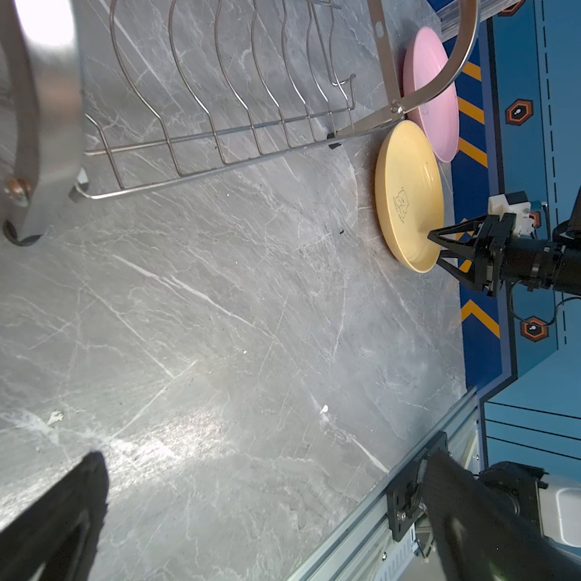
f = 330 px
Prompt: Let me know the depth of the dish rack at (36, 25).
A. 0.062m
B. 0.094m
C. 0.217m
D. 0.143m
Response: A. 0.062m

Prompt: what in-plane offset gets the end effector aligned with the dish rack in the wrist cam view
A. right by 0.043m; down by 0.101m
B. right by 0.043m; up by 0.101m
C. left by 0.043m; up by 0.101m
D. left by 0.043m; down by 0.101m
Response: C. left by 0.043m; up by 0.101m

